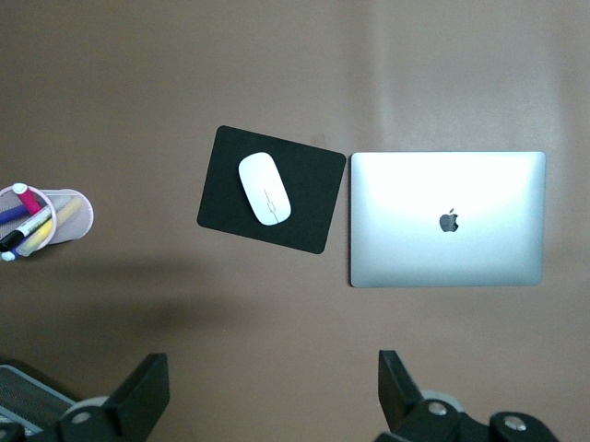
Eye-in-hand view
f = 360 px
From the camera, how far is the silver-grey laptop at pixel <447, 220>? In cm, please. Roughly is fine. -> 55
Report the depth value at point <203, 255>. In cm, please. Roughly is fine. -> 57
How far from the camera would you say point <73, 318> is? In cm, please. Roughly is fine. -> 58
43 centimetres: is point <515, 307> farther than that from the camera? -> Yes.
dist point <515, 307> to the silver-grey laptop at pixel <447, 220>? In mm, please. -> 182
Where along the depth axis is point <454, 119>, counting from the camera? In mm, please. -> 548
